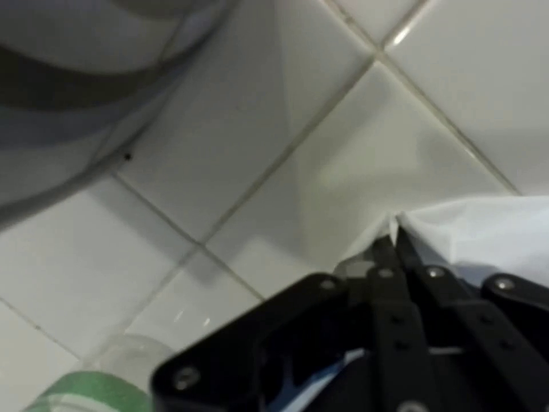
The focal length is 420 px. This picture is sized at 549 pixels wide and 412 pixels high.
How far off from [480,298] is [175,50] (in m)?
0.12

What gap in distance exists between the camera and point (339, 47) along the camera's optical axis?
0.482 ft

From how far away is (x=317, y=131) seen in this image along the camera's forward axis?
16.0cm

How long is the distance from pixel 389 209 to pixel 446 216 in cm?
2.2

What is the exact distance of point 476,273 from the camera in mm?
150

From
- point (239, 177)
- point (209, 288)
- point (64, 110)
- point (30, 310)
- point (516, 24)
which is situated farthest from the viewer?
point (30, 310)

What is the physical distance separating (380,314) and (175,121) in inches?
4.55

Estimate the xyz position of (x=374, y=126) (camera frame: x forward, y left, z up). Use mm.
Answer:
(154, -37, 30)

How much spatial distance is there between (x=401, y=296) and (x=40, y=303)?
198 mm

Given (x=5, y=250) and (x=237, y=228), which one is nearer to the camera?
(x=237, y=228)

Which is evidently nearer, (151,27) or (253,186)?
(151,27)

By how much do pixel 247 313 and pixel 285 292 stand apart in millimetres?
14

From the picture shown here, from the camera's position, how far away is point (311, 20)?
0.478 feet

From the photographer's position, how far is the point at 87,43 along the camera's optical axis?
0.304 feet

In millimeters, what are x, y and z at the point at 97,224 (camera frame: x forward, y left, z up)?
(202, 81, -8)

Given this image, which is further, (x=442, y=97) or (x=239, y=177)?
(x=239, y=177)

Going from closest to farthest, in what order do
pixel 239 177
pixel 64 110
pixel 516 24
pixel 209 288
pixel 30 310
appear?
pixel 64 110, pixel 516 24, pixel 239 177, pixel 209 288, pixel 30 310

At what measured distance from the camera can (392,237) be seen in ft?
0.50

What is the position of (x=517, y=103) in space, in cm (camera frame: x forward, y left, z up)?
(13.9, -8.4, 3.6)

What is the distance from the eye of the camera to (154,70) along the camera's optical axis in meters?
0.13

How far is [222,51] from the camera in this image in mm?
157

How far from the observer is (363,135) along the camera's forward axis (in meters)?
0.16

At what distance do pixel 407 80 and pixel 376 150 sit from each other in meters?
0.03
